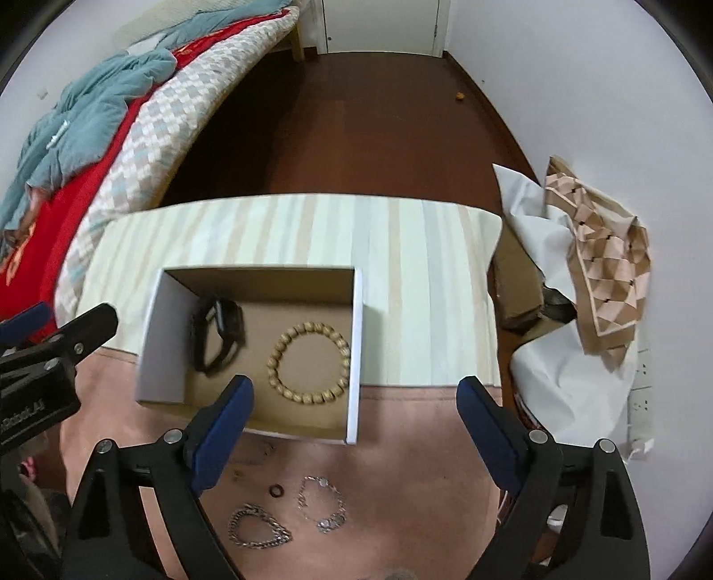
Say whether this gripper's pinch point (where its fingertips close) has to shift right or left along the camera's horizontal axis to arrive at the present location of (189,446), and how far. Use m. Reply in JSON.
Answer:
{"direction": "left", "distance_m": 0.049}

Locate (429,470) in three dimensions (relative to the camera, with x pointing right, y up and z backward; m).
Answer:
(0.067, -0.149, -0.207)

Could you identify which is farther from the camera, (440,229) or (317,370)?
(440,229)

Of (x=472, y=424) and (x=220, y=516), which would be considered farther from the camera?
(x=220, y=516)

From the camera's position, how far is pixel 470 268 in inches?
10.74

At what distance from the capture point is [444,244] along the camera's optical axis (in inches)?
11.14

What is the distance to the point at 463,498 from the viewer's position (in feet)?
0.637

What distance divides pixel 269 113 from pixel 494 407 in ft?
4.908

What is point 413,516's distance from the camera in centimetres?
19.1

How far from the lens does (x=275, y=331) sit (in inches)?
9.96

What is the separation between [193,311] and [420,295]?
0.233 meters

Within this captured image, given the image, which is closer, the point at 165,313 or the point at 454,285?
the point at 165,313

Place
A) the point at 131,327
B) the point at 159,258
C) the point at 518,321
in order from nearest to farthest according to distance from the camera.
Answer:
the point at 131,327
the point at 159,258
the point at 518,321

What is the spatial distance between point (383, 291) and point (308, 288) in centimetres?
7.6

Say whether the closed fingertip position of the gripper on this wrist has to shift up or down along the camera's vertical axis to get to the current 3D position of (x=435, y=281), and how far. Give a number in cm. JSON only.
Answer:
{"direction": "up", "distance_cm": 5.8}

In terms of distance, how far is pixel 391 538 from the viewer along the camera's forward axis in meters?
0.183

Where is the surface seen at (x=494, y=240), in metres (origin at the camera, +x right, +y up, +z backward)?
(0.188, 0.085, -0.328)

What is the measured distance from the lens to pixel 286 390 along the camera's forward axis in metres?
0.230

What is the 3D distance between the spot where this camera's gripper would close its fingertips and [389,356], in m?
0.119

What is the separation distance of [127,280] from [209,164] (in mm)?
960

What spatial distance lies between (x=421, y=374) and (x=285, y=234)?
0.666ft

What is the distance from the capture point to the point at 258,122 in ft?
3.519

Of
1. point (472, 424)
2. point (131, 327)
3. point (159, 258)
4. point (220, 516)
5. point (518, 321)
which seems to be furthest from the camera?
point (518, 321)

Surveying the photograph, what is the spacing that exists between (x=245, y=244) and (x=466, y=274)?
24.4 cm

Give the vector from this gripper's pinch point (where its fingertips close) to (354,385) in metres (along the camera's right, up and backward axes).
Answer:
(-0.001, -0.015, -0.038)

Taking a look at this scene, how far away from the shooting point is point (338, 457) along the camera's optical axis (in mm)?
214

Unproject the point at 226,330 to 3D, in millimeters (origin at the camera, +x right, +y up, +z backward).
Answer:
(-113, -24, -225)
